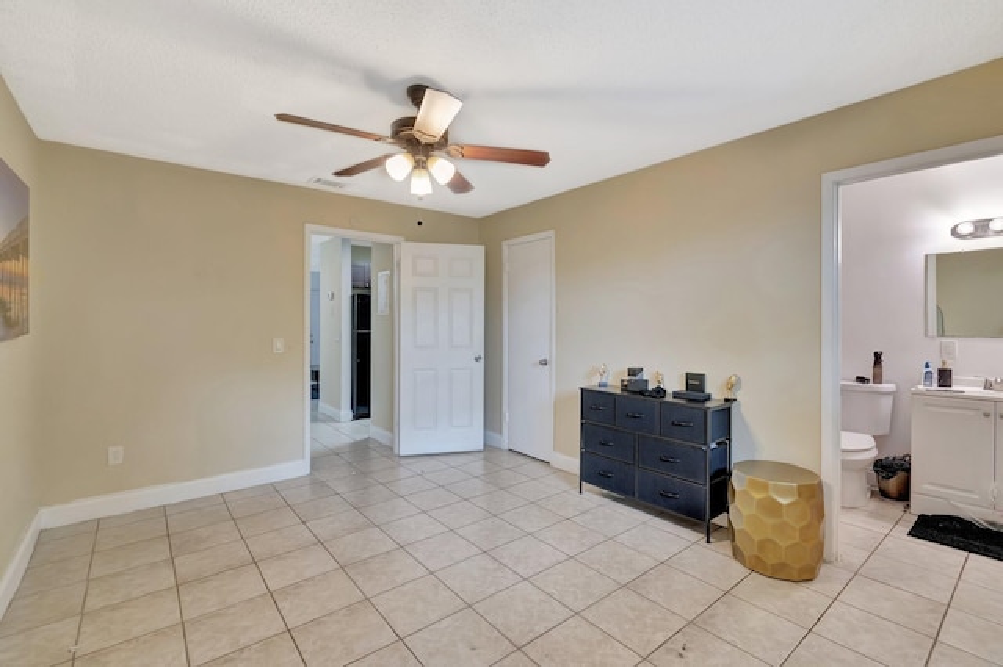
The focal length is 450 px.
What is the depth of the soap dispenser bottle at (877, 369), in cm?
351.6
